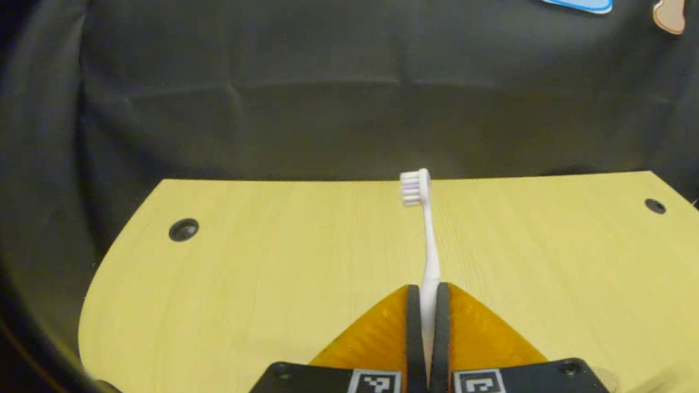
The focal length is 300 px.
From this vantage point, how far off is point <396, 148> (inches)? roughly 20.3 in
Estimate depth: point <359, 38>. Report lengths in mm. roughly 394 mm
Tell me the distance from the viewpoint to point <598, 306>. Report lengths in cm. roughly 24.6 cm
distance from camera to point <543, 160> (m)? roughly 0.500 m
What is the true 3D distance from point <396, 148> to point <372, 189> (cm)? roughly 9.5 cm
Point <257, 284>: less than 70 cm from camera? yes
